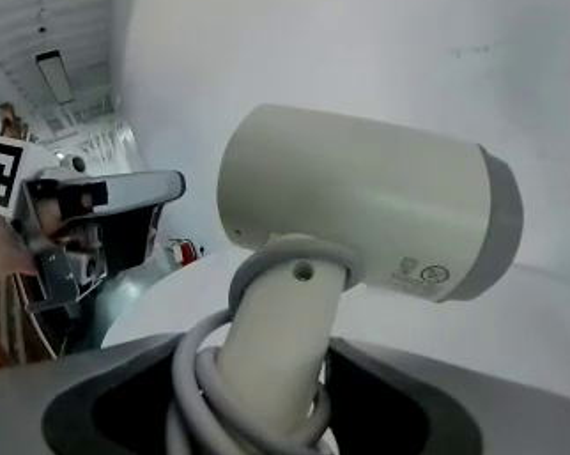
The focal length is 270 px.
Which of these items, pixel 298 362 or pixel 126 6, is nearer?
pixel 298 362

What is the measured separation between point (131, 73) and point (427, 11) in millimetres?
2175

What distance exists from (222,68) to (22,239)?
0.774 meters

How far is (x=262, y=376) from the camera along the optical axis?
7.1 centimetres

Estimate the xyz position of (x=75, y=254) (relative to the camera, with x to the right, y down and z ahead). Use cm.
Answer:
(-18.5, 2.6, 19.7)

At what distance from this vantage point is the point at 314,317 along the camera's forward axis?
82mm

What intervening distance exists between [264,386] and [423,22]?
1.509 feet

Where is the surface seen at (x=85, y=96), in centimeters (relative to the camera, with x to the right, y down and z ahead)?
(-254.7, -166.3, 266.9)

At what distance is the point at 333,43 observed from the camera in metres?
0.431

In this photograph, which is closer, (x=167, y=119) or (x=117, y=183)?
(x=117, y=183)

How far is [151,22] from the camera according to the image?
3.354 ft

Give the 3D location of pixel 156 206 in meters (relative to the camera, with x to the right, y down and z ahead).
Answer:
(-0.123, -0.020, 0.240)

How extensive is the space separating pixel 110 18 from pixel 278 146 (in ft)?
9.223

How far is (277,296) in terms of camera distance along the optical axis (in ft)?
0.276

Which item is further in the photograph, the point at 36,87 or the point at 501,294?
the point at 36,87

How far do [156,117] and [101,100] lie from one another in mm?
2573

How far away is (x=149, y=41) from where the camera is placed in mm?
1135

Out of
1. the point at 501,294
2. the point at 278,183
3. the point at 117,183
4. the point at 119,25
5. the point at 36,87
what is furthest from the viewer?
the point at 36,87

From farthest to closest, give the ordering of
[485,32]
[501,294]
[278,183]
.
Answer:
[501,294] > [485,32] > [278,183]

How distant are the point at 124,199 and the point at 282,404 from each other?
203 mm

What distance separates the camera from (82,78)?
7.814 ft

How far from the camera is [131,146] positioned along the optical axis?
2.773 m

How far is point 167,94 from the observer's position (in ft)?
4.068
